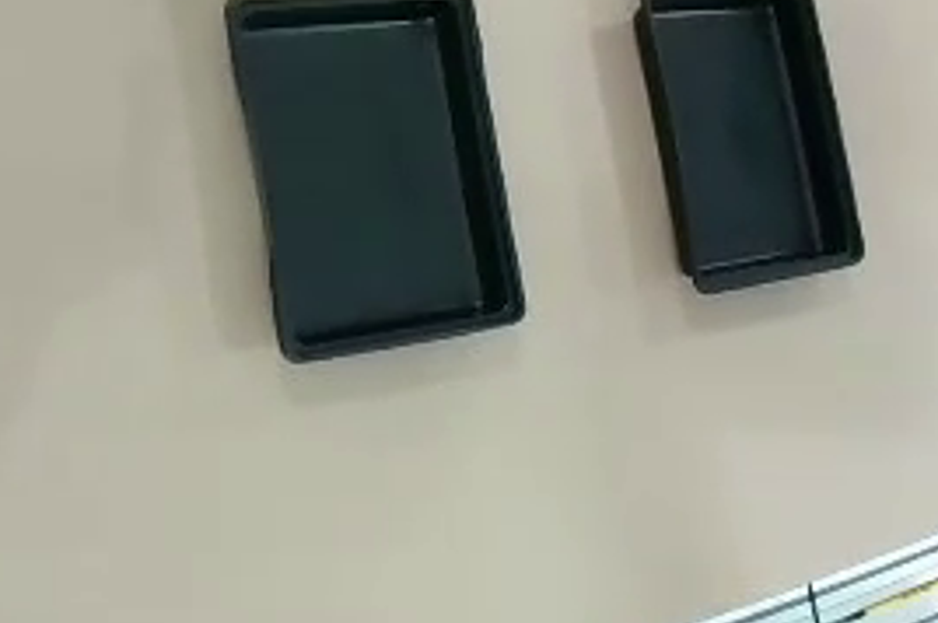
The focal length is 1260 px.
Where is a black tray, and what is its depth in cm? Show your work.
Location: (362, 85)
Opposite edges: (259, 180), (494, 141)
Size in pixels = √((494 - 259)² + (180 - 141)²) = 238 px
Real size ≈ 12.9 cm
Depth = focal length · real size / size in pixels = 1260 · 12.9 / 238 = 68.3 cm
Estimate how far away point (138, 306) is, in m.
0.620
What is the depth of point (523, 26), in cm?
71.3
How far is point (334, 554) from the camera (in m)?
0.654
